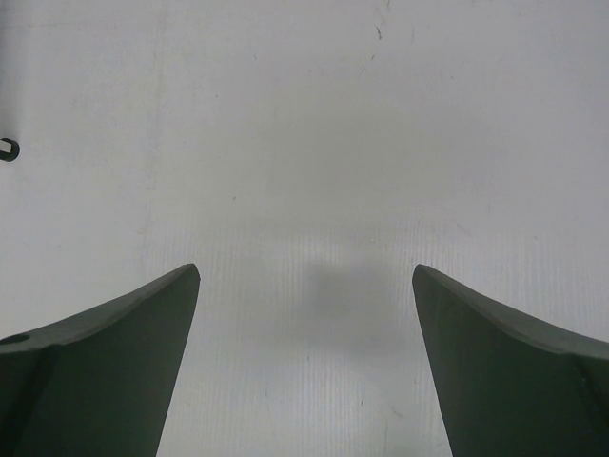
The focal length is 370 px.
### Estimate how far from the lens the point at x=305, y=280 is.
about 32.4 centimeters

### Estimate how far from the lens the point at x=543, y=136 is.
about 30.8 centimeters

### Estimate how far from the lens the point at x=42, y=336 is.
about 7.9 centimeters

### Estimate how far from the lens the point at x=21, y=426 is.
about 6.2 centimeters

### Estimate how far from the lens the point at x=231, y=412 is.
about 32.3 centimeters

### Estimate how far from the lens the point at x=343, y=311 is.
about 31.7 centimeters

